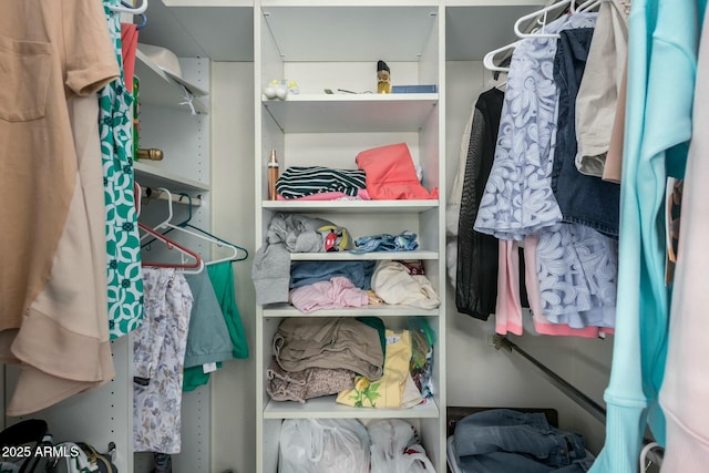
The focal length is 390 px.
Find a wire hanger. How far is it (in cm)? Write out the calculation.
Position in the image: (201, 234)
Edge pixels: (157, 189), (239, 260)
Apparent size = √((239 − 157)² + (260 − 189)²) = 108 px
Real size ≈ 35.4 cm
Distance = focal length × real size ÷ apparent size = 390 × 35.4 ÷ 108 = 127.8 cm
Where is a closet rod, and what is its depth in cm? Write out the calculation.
Position in the image: (577, 397)
Edge pixels: (495, 335), (661, 459)
Apparent size = √((661 − 495)² + (459 − 335)²) = 207 px
Real size ≈ 47.7 cm
Distance = focal length × real size ÷ apparent size = 390 × 47.7 ÷ 207 = 89.9 cm
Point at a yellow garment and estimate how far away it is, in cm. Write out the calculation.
Position in the image: (387, 381)
Edge pixels: (360, 407), (410, 333)
Apparent size = √((410 − 360)² + (407 − 333)²) = 89 px
Real size ≈ 24.6 cm
Distance = focal length × real size ÷ apparent size = 390 × 24.6 ÷ 89 = 107.8 cm
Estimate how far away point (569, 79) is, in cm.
72.3
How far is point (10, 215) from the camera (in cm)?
58.4
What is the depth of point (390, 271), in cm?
113.9
